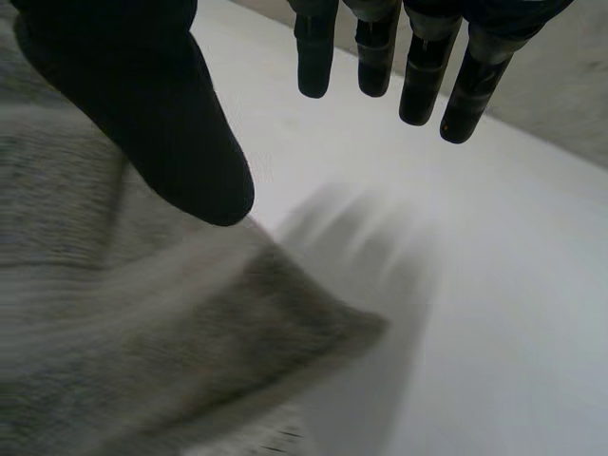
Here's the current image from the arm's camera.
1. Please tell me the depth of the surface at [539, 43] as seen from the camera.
Looks like 19.6 inches.
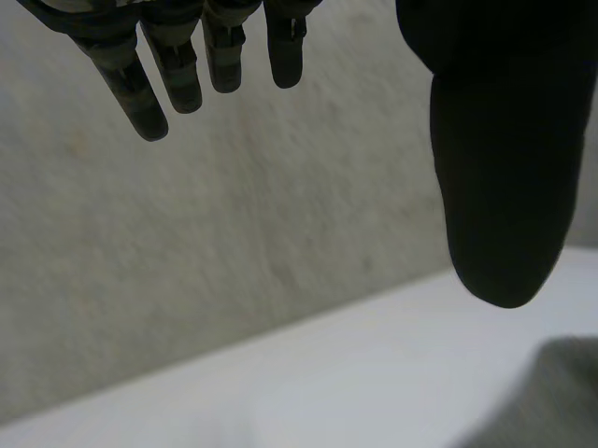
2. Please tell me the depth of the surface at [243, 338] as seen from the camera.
Looks like 27.2 inches.
